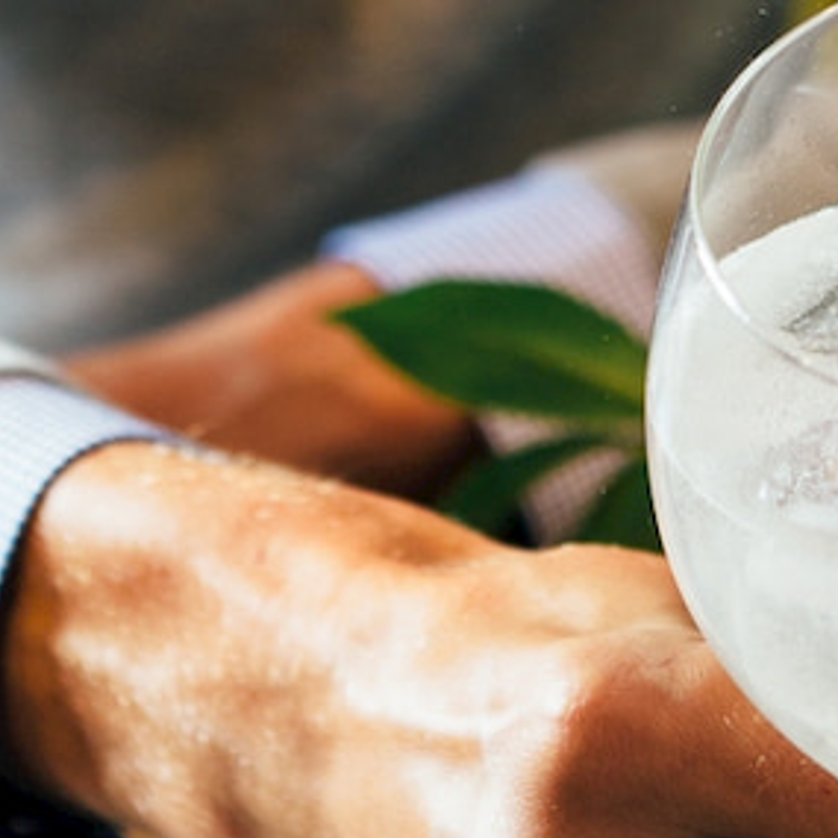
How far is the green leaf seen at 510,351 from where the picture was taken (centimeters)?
57.1 cm.

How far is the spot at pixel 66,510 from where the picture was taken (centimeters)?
53.4 cm.

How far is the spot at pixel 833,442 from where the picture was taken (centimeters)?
38.7 cm.

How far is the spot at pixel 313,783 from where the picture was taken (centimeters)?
48.8 cm.

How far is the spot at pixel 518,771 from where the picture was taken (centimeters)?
44.9 cm.

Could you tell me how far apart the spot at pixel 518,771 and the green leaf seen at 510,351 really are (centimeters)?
13.7 cm.

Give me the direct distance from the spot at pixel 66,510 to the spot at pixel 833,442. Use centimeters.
17.9 cm.

